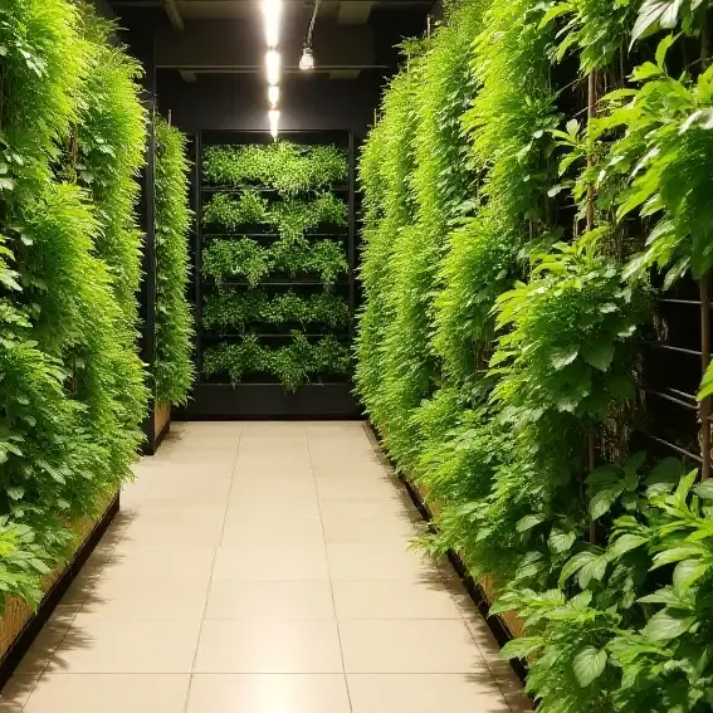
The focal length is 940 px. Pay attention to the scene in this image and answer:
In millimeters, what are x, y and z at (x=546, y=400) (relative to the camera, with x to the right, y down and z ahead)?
(534, 120, 2754)

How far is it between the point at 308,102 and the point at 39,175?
6982 mm

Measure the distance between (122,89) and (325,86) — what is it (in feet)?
17.9

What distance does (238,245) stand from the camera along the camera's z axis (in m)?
10.1

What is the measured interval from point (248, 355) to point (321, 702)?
6.94m

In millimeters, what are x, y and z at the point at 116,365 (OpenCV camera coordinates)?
(-1357, 48, 5248)

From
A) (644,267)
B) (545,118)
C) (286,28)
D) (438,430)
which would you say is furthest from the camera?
(286,28)

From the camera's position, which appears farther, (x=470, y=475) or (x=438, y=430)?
(x=438, y=430)

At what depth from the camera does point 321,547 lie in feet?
17.5

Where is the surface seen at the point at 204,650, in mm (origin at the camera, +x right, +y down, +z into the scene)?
(-609, 1161, 3804)

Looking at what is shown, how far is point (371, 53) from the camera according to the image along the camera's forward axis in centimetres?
888

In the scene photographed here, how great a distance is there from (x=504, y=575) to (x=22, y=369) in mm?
1860

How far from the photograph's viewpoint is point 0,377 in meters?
3.36

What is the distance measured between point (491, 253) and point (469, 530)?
1.03 m

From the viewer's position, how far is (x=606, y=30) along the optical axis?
2.38 metres

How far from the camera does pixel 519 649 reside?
2.74 meters

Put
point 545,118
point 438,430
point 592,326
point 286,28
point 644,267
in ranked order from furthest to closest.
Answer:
point 286,28, point 438,430, point 545,118, point 592,326, point 644,267

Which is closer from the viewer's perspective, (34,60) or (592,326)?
(592,326)

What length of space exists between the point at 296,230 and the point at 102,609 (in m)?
6.33

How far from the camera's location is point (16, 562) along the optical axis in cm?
311

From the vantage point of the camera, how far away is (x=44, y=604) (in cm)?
412

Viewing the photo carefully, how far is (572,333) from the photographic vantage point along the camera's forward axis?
2.57 m
